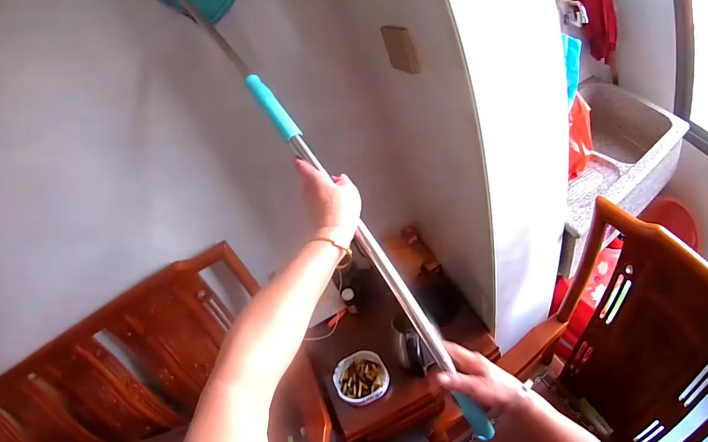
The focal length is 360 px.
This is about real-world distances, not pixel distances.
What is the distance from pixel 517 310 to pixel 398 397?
0.43 meters

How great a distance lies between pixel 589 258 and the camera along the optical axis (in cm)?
70.4

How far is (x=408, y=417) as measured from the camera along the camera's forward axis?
94.7 cm

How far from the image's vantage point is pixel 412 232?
123.9 centimetres

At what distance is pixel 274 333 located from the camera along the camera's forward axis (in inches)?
14.07

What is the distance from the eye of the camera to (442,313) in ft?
3.74

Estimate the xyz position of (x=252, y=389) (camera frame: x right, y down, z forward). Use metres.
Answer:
(-0.096, 0.167, 0.320)

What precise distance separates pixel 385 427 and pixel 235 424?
82.1 centimetres

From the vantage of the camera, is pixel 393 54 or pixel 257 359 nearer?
pixel 257 359

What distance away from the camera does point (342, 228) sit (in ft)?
1.45

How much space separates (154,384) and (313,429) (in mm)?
660

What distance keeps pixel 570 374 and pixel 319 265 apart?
900 mm

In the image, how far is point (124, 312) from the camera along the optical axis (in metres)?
0.88

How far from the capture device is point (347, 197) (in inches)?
18.02

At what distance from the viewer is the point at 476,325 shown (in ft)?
3.43

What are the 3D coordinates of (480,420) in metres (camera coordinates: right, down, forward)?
(0.191, 0.273, 0.434)

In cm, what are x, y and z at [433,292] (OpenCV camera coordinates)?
(26.6, 22.9, 116.0)

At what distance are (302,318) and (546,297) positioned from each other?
94.2 centimetres

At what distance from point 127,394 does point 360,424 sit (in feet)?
2.80
